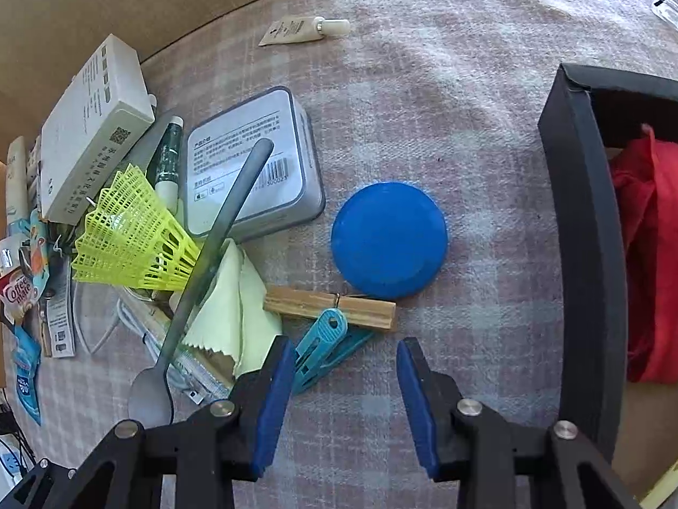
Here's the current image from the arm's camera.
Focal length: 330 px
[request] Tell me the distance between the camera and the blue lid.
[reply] 0.134 m
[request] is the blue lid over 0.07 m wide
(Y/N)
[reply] N
